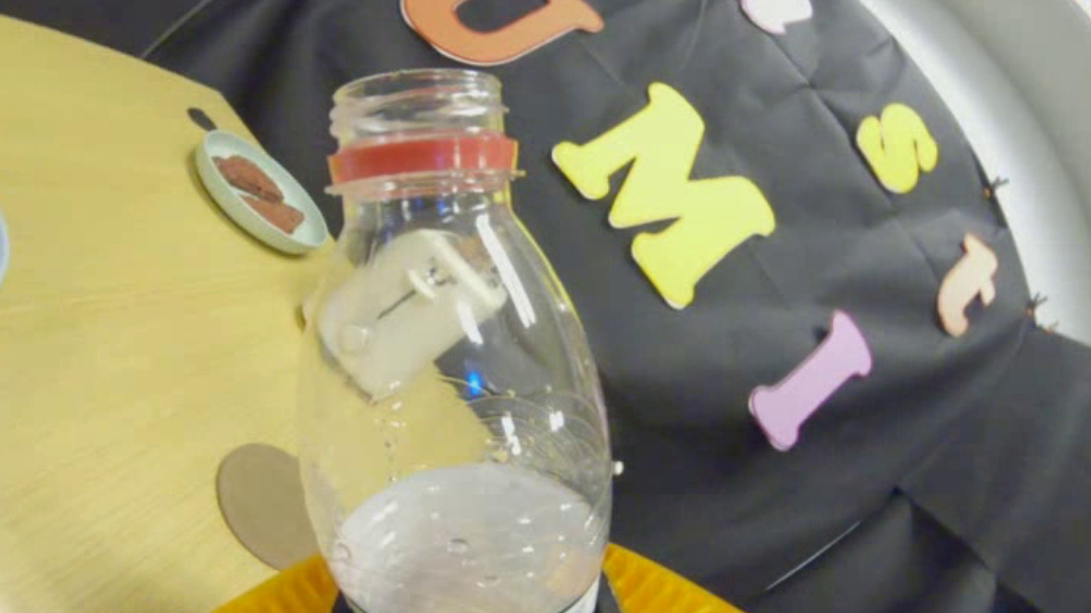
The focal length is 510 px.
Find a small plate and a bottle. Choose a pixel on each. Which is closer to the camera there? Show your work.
Small plate: at (219, 146), depth ≈ 53.1 cm
Bottle: at (455, 446), depth ≈ 8.2 cm
Compare the depths: 8.2 < 53.1
Closer: bottle
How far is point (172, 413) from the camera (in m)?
0.283
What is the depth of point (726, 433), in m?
0.807
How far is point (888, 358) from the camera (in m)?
0.776
